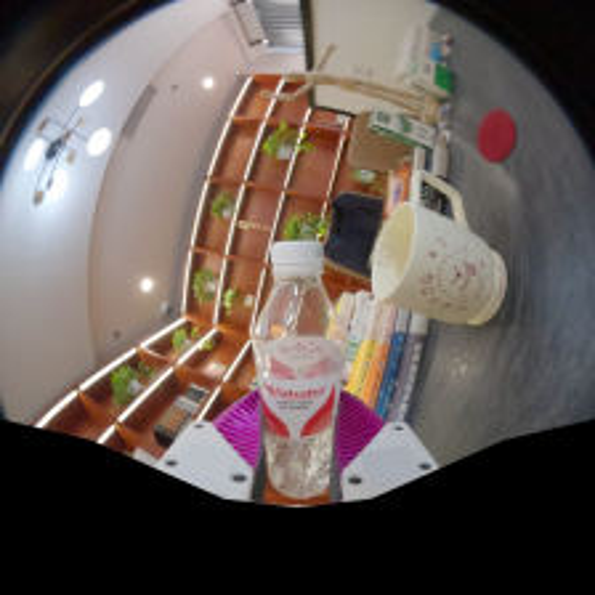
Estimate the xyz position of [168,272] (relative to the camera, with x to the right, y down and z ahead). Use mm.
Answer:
(-1421, -268, 2252)

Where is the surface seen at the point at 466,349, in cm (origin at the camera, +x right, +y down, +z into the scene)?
(16.6, 5.2, 18.1)

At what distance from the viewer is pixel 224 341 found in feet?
8.502

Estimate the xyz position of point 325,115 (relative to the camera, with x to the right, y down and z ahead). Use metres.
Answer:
(0.295, -2.003, 1.967)

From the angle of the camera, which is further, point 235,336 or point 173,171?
point 235,336

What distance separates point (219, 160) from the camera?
2.152 m

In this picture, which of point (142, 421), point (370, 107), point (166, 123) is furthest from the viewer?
point (166, 123)

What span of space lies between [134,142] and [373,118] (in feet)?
6.197

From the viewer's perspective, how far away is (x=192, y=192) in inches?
86.03

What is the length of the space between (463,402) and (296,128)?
8.531 feet

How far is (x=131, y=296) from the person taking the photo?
70.04 inches

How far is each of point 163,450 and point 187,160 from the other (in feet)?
8.157

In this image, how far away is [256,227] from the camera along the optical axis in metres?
2.312

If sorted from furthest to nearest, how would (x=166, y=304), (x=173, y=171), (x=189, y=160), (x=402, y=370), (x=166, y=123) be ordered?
(x=166, y=304), (x=189, y=160), (x=173, y=171), (x=166, y=123), (x=402, y=370)

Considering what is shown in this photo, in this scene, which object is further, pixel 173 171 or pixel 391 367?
pixel 173 171

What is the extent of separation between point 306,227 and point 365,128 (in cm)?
129.2

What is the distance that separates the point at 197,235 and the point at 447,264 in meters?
2.594

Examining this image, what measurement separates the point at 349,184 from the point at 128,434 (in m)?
2.824

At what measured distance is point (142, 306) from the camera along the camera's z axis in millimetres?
1962

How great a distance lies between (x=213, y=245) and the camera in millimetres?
2428

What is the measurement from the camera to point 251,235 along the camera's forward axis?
94.29 inches

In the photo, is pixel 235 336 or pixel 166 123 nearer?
pixel 166 123

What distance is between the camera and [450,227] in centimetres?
14.1
